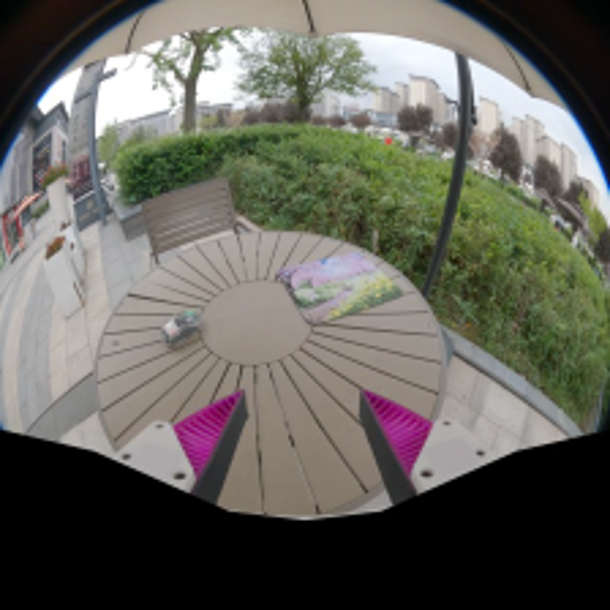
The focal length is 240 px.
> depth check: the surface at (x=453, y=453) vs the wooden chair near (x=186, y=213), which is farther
The wooden chair near (x=186, y=213) is the farther one.
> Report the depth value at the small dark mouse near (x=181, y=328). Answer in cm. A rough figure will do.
Maybe 44cm.
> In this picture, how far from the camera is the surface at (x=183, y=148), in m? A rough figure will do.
I'd estimate 2.57m.
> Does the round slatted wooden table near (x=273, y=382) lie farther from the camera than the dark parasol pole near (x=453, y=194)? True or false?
False.
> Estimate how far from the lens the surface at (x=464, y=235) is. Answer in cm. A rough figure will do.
It's 135cm away.
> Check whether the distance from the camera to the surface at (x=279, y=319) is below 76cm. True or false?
True.
